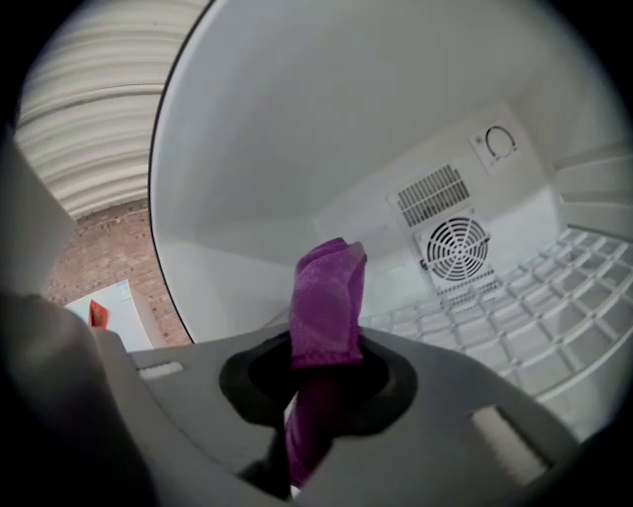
**How far is point <199, 200> from where the picture was taken in inches? No need to be exact.**
3

**In terms of distance to the camera, which is greater: the fan grille near <457, 249> or the purple cloth near <326, 298>?**
fan grille

**What depth would a depth sensor at the camera report for point <443, 223> in inches? No need to be exact.**
6

**Is point <194, 321> further back in the scene than point <378, 178>? Write 1 for yes and 0 for no.**
0

**Next: point <413, 347> or point <230, 293>, which is closer to the camera?**
point <413, 347>

**From where this photo was taken, how far away is point <342, 335> in inches? No need to be exact.**
3

